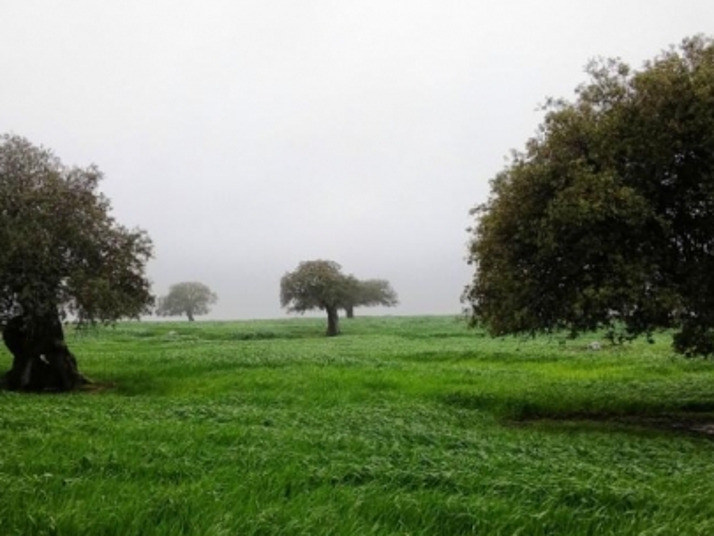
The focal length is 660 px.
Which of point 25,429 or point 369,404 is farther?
point 369,404

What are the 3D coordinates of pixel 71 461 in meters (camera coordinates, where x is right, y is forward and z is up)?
(-5.22, 11.78, -3.53)

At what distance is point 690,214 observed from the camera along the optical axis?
21089 mm

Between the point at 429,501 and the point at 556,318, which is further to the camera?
the point at 556,318

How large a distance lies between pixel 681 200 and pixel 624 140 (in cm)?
270

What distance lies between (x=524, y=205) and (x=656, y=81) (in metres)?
5.36

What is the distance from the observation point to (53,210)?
2999cm

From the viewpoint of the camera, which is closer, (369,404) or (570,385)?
(369,404)

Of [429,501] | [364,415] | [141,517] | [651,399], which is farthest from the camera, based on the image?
[651,399]

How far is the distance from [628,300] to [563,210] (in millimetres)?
3219

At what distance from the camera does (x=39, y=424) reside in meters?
16.3

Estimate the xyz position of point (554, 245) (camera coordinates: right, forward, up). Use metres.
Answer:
(5.94, 20.16, 0.66)

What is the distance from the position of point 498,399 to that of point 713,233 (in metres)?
10.4

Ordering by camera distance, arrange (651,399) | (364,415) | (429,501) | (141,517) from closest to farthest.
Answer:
(141,517) < (429,501) < (364,415) < (651,399)

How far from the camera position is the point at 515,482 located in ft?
37.8

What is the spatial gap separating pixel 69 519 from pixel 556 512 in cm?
672

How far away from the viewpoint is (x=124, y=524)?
8.19 metres

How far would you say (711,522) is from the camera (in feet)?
31.5

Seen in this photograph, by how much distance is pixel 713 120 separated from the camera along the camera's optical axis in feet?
64.1

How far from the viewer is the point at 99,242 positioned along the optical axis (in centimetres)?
3135

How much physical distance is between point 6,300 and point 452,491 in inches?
952

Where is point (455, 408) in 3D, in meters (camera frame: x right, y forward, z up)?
(3.78, 25.51, -5.40)

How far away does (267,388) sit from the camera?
28.6 meters
